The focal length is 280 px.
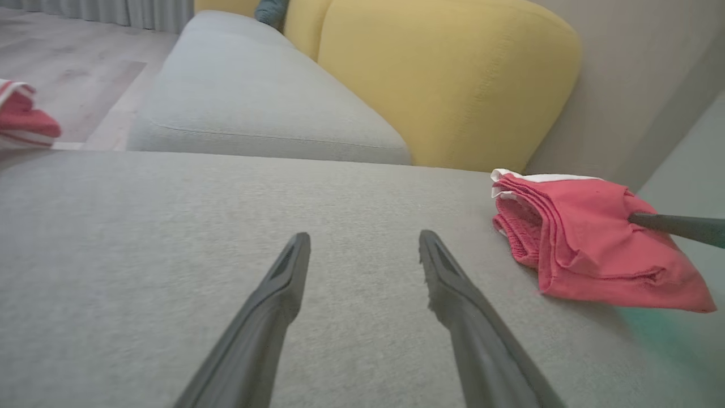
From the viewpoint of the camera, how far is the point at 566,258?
0.236 meters

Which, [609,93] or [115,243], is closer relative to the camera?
[115,243]

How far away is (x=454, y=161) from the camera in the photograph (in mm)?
653

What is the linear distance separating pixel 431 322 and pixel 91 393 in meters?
0.186

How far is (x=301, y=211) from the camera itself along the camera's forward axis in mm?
257

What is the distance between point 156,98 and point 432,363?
0.605 meters

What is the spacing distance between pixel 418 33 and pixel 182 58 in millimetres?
627

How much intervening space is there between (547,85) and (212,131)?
0.692m

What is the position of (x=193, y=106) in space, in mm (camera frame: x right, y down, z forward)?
(-296, -193, 476)

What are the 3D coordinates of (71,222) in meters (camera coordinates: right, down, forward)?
(-0.204, 0.005, 0.184)

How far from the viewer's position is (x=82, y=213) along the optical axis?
19.4 centimetres

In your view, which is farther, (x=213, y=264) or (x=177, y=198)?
(x=177, y=198)

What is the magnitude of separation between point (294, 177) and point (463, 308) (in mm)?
273

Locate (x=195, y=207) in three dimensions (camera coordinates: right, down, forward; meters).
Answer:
(-0.139, -0.008, 0.228)

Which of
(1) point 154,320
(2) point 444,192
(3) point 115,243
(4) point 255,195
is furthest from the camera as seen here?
(2) point 444,192

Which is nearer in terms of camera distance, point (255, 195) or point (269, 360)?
point (269, 360)

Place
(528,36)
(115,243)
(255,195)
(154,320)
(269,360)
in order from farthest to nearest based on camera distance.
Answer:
(528,36), (255,195), (115,243), (154,320), (269,360)

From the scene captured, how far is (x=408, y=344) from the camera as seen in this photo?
0.573 feet

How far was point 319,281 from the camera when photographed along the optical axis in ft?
0.642

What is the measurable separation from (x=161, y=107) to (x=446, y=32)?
60.6 centimetres

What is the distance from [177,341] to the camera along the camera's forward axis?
0.142m

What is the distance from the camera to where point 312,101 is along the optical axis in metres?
0.622

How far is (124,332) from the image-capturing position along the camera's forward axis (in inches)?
5.45
